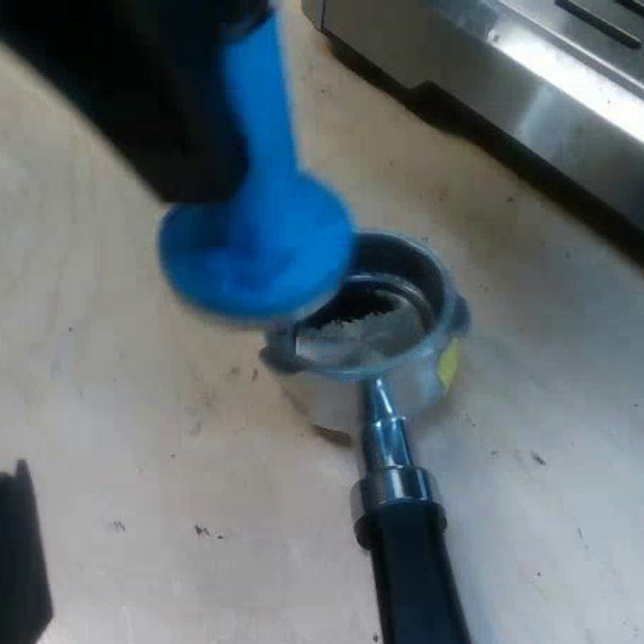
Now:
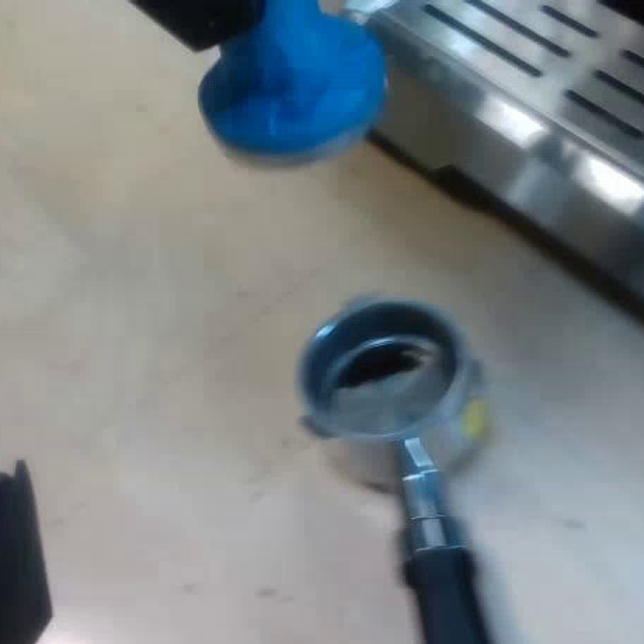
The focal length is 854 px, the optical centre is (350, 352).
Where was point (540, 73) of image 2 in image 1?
out of view
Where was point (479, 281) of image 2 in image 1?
[449, 208]
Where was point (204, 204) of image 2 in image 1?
hidden
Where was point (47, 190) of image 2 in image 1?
out of view
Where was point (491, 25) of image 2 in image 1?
out of view
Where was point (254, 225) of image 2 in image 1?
hidden
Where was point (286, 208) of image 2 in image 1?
hidden
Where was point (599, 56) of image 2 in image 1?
out of view
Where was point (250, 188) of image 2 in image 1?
hidden
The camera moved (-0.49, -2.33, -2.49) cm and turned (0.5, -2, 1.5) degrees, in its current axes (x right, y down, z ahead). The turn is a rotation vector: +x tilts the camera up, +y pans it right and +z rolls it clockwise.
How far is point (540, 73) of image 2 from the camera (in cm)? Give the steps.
Match in image 1: out of view, so can't triangulate
Depth ≈ 32.3 cm
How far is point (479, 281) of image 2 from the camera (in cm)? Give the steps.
Match in image 1: (449, 208)
Lens distortion: small
Corrected for the turn = (449, 208) rotated by (-0.5, 2, -1.5) degrees = (475, 212)
Parallax in y = 212 − 281 = -69 px
Pixels from centre = 212 − 352 = -140 px
Depth = (focal length × move down − pixels from centre × move ahead) / parallax = (854 × (-2.33) − (-140) × (-2.49)) / (-69) = (-1989.82 − 348.6) / (-69) = -2338.42 / (-69) = 33.9 cm
